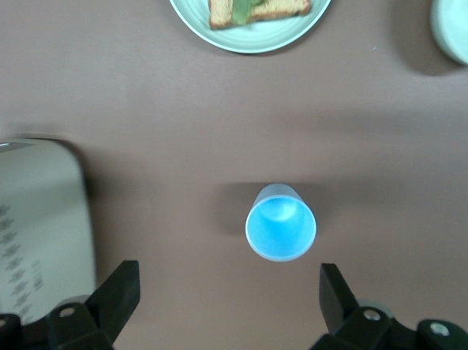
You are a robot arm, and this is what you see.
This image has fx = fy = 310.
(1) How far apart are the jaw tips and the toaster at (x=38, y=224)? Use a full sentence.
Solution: Right now, the toaster at (x=38, y=224) is 26.2 centimetres from the gripper tips.
